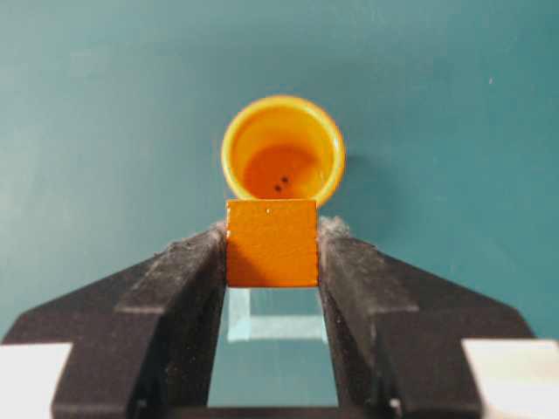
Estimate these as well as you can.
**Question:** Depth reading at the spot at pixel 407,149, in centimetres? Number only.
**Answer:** 34.5

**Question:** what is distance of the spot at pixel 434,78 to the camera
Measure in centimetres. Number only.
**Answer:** 35.5

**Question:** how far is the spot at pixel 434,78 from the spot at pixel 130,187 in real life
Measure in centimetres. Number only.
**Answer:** 19.9

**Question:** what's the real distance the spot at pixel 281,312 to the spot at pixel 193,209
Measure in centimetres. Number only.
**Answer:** 8.0

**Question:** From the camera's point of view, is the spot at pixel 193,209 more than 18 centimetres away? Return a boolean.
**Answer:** true

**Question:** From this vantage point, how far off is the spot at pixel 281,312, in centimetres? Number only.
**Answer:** 32.3

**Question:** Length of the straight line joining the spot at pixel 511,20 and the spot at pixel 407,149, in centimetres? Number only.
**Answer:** 11.2

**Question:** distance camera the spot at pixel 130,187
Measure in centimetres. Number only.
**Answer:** 33.8

